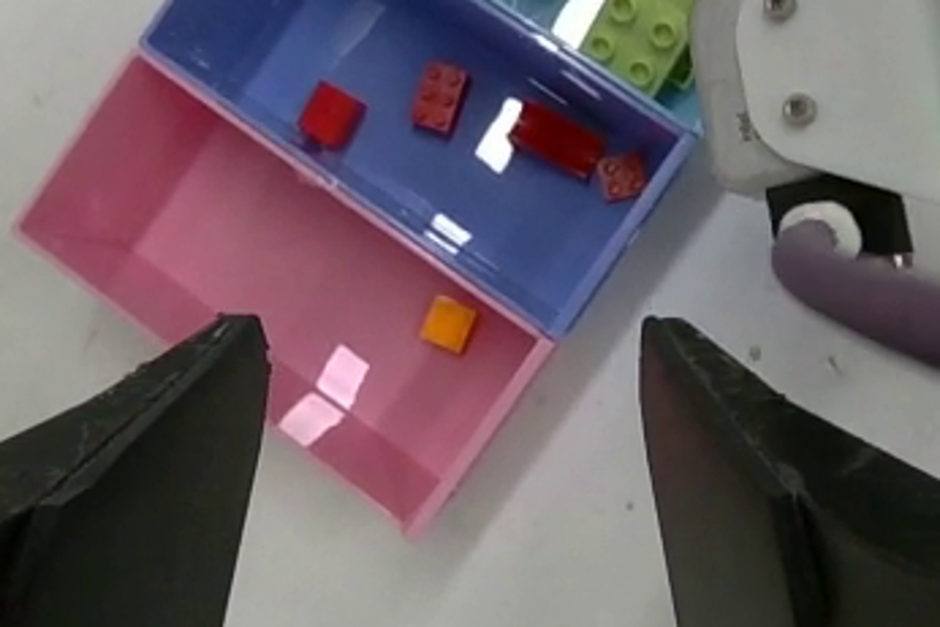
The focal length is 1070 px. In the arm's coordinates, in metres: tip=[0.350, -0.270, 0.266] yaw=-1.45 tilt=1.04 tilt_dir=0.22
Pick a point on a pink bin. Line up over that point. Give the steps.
Pink bin: at (194, 223)
Going straight down, the gripper lands at: (577, 360)
Gap right in the image ≈ -0.145 m
Gap up in the image ≈ 0.052 m
Image right, in the arm's axes = (cos(yaw), sin(yaw)) = (cos(-1.45), sin(-1.45)) = (0.121, -0.993)
Image up, in the arm's axes = (-sin(yaw), cos(yaw)) = (0.993, 0.121)
Move = gap right × image right + gap up × image up = -0.145 × (0.121, -0.993) + 0.052 × (0.993, 0.121) = (0.034, 0.150) m
New position = tip + move = (0.350, -0.270) + (0.034, 0.150) = (0.384, -0.120) m
Distance to move = √(0.034² + 0.150²) = 0.154 m
Lined up already (within 0.02 m)? 0.154 ≥ 0.02, so no
